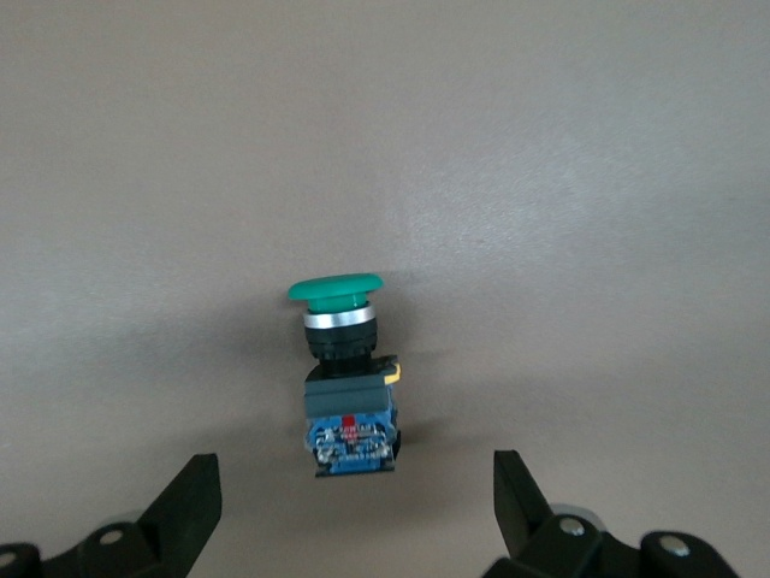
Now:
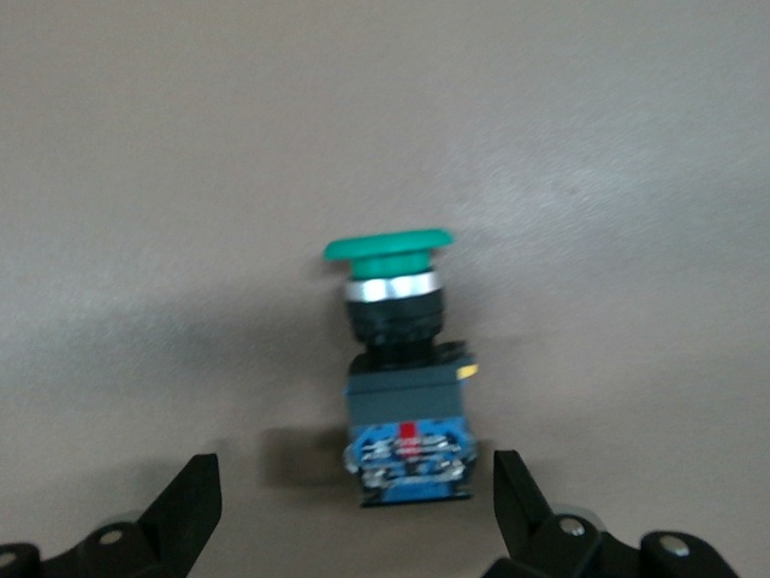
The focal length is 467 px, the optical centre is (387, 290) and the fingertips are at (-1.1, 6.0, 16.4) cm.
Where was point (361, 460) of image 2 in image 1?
[315, 443]
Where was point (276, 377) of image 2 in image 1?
[256, 382]
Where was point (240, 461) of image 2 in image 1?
[227, 445]
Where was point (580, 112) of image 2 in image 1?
[485, 182]
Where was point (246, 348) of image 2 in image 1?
[233, 360]
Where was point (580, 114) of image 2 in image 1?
[484, 184]
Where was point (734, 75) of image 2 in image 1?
[600, 153]
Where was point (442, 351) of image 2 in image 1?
[375, 363]
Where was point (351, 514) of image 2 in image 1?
[309, 481]
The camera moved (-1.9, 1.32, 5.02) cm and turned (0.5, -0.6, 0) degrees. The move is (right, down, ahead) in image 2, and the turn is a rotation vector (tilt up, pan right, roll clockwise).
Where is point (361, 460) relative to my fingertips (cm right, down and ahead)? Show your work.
Same point in image 1: (315, 443)
Lens distortion: small
Without the rotation = (315, 443) rotated by (-0.5, 0.6, 0) degrees = (320, 447)
Disparity in x = 320 - 361 = -41 px
Pixels from centre = 320 - 387 = -67 px
Depth = (focal length * move right - pixels from centre * move ahead) / disparity = (467 * (-1.9) - (-67) * 5.02) / (-41) = (-887.3 - (-336.34)) / (-41) = -550.96 / (-41) = 13.4 cm
Right of the camera = (x - centre x) * depth / focal length = (361 - 387) * 13.4 / 467 = -0.7 cm
Down from the camera = (y - centre y) * depth / focal length = (460 - 290) * 13.4 / 467 = 4.9 cm
From the fingertips = (right, down, depth) - fingertips = (-0.7, 4.9, 13.4) - (-1.1, 6.0, 16.4) = (0.4, -1.1, -3.0) cm
If I closed now, would that point be between the fingertips? maybe
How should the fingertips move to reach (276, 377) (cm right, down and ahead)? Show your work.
Same point in image 1: (256, 382)
Lens distortion: small
Without the rotation = (256, 382) rotated by (-0.5, 0.6, 0) degrees = (261, 386)
Disparity in x = 261 - 276 = -15 px
Pixels from centre = 261 - 387 = -126 px
Depth = (focal length * move right - pixels from centre * move ahead) / disparity = (467 * (-1.9) - (-126) * 5.02) / (-15) = (-887.3 - (-632.52)) / (-15) = -254.78 / (-15) = 17.0 cm
Right of the camera = (x - centre x) * depth / focal length = (276 - 387) * 17.0 / 467 = -4.0 cm
Down from the camera = (y - centre y) * depth / focal length = (377 - 290) * 17.0 / 467 = 3.2 cm
From the fingertips = (right, down, depth) - fingertips = (-4.0, 3.2, 17.0) - (-1.1, 6.0, 16.4) = (-2.9, -2.8, 0.6) cm
If I closed now, would that point be between the fingertips? no
